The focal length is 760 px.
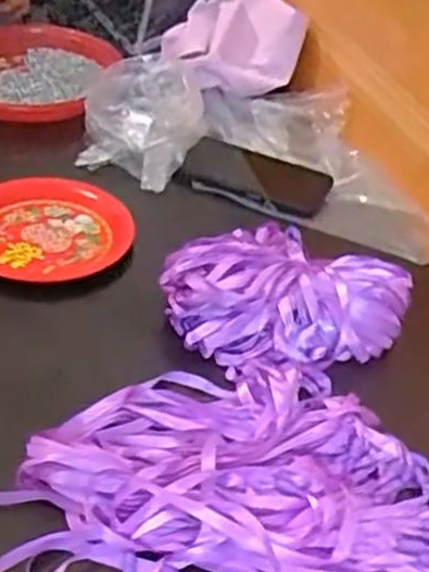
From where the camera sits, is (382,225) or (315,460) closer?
(315,460)

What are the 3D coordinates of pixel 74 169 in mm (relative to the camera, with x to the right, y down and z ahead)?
(-161, -130, 893)

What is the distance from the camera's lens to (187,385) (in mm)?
609

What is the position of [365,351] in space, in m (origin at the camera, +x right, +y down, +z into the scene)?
(0.126, 0.056, 0.650)

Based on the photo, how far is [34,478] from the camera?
49.7cm

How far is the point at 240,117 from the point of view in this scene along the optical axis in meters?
0.98

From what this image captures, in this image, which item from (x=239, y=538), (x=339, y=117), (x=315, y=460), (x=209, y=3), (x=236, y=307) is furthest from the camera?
(x=209, y=3)

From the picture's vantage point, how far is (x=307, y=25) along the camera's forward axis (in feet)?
3.29

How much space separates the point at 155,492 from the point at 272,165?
20.02 inches

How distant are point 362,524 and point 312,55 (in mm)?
690

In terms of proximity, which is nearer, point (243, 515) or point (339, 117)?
point (243, 515)

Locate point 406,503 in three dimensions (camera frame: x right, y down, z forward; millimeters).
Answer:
(133, 150, 522)

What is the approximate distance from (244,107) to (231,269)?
40.8cm

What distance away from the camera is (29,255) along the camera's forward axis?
29.00 inches

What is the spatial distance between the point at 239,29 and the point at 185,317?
0.51 meters

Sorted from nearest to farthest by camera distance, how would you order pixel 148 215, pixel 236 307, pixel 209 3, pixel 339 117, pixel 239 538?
pixel 239 538 → pixel 236 307 → pixel 148 215 → pixel 339 117 → pixel 209 3

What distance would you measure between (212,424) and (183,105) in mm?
458

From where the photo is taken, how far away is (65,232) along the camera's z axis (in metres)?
0.77

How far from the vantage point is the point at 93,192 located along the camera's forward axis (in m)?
0.82

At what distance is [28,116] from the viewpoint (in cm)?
96.0

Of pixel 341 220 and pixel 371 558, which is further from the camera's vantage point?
pixel 341 220

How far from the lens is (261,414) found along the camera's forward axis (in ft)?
1.87

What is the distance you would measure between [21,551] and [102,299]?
28.4 centimetres
